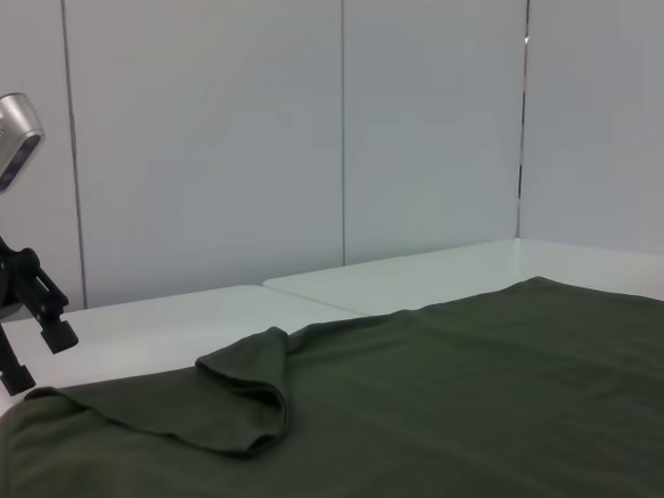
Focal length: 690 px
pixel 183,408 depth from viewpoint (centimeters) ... 50
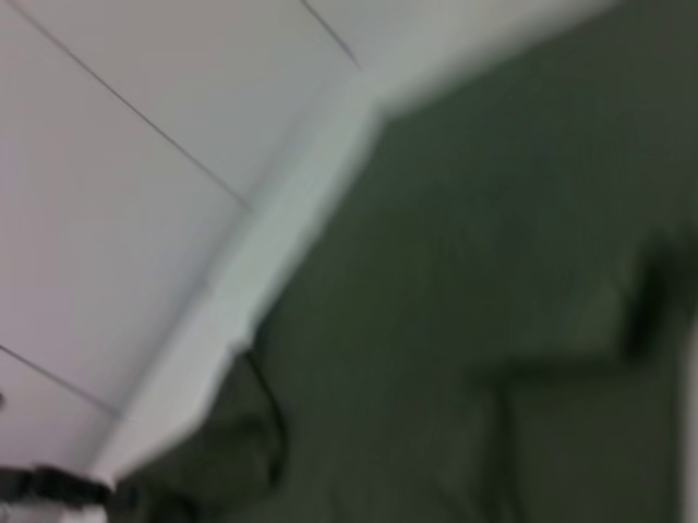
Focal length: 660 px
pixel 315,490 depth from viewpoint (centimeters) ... 46
